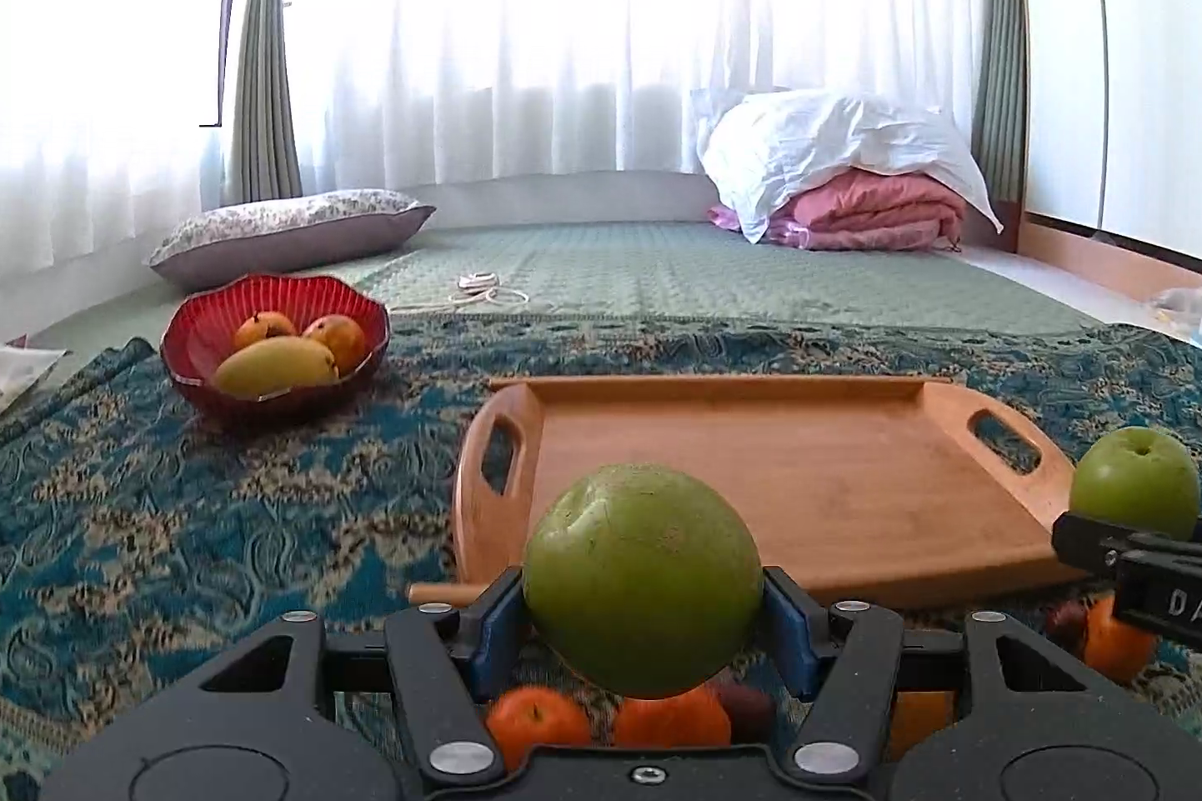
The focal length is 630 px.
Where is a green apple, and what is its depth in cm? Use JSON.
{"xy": [643, 578], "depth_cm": 12.0}
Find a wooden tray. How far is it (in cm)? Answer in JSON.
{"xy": [818, 478], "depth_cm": 37.2}
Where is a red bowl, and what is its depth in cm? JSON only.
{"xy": [210, 319], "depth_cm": 47.9}
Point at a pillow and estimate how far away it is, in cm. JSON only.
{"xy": [293, 232], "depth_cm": 114.4}
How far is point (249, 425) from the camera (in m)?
0.429
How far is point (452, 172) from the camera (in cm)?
160.7
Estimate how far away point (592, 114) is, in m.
1.580
